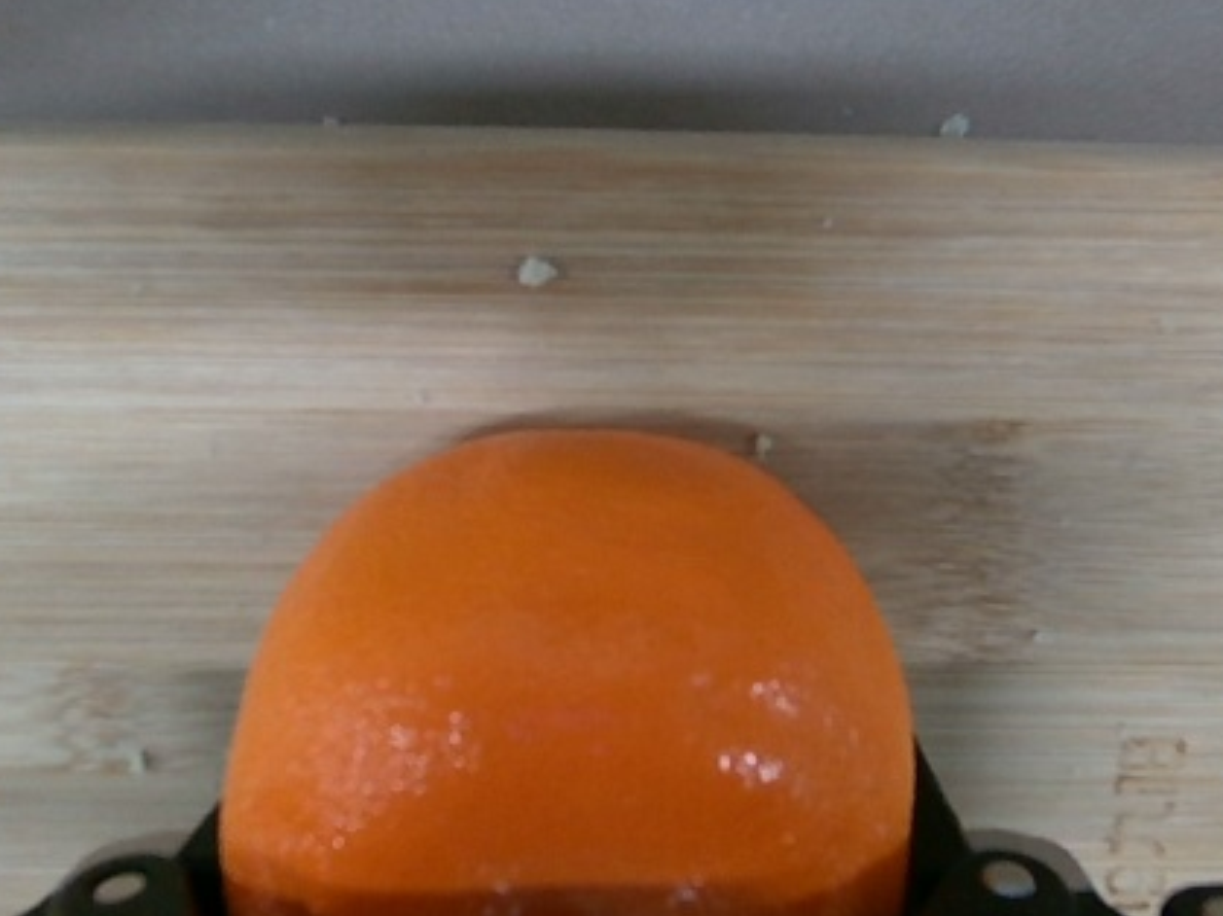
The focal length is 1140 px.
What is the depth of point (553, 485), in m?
0.120
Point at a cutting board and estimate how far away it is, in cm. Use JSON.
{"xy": [65, 383], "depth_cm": 14.5}
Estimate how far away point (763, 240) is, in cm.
14.2
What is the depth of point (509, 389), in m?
0.147
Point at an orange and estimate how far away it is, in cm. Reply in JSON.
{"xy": [573, 748], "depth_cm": 10.3}
